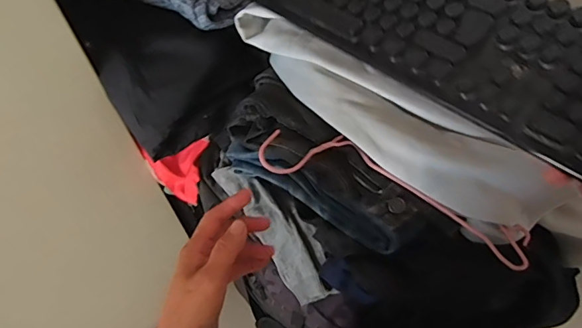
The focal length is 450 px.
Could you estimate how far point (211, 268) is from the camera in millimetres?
381

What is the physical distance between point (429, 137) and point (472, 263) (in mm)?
152

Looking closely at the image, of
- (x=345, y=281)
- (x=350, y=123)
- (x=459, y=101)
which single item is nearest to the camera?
(x=459, y=101)

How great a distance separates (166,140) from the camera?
0.61m

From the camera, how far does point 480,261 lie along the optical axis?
50.2 cm

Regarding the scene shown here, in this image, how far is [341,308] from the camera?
0.62m

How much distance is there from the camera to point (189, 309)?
0.37 m

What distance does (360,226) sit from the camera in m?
0.50

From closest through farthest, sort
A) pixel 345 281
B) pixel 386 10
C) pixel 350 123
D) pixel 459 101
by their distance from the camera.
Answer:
pixel 459 101 < pixel 386 10 < pixel 350 123 < pixel 345 281

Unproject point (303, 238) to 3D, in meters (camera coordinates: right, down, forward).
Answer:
(0.018, 0.102, 0.620)

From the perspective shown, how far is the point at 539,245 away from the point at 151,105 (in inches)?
19.72

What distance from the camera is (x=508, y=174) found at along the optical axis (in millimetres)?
459

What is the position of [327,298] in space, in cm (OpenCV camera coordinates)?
(5.0, 18.7, 63.2)

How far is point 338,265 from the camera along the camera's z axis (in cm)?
57.9

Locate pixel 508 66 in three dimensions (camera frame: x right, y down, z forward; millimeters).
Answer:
(183, -82, 382)

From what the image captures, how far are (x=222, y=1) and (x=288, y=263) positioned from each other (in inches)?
14.23

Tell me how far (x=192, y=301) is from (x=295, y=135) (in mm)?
228

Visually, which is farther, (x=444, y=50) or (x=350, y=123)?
(x=350, y=123)

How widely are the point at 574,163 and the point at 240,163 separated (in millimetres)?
371

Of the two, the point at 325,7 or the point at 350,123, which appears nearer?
the point at 325,7

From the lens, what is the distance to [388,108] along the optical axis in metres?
0.49

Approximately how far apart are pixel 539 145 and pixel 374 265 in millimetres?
249

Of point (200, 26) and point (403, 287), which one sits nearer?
point (403, 287)
